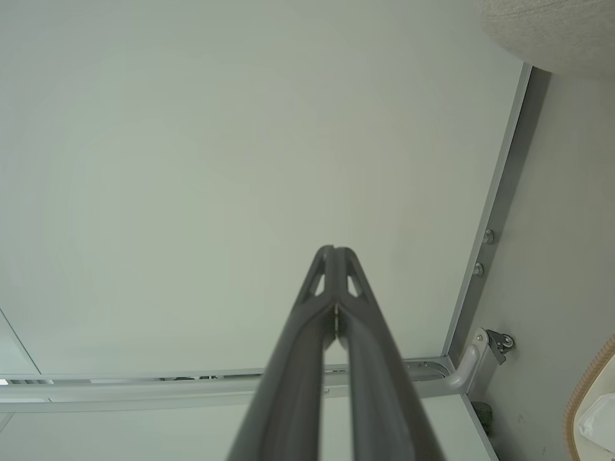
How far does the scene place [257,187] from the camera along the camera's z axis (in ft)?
2.11

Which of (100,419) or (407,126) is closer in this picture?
(407,126)

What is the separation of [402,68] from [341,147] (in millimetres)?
174

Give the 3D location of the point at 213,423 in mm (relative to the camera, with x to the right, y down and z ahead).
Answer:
(-224, 463, 759)

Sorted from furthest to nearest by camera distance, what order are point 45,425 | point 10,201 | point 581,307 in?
point 45,425 → point 10,201 → point 581,307

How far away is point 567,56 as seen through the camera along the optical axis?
225 millimetres

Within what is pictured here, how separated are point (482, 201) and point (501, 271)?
0.643 ft

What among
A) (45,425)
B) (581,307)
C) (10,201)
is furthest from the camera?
(45,425)

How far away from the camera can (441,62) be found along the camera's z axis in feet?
1.77

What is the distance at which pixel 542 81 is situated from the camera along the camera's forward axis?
59.1 cm

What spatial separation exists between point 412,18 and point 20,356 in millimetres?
1192

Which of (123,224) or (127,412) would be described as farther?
(127,412)

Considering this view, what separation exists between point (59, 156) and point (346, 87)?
546mm

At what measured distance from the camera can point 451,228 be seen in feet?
2.30

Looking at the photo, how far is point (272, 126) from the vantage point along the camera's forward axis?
0.59 meters

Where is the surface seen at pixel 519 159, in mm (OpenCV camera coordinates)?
(470, -157, 666)

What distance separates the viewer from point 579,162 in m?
0.51

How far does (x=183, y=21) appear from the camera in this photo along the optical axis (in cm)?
50.8

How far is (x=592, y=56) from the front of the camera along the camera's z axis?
202 millimetres

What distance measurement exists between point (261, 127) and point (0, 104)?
0.45 meters

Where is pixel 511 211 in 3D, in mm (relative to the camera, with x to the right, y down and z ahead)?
(472, -43, 699)

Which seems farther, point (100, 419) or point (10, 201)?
point (100, 419)

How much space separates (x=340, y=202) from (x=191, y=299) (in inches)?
16.69
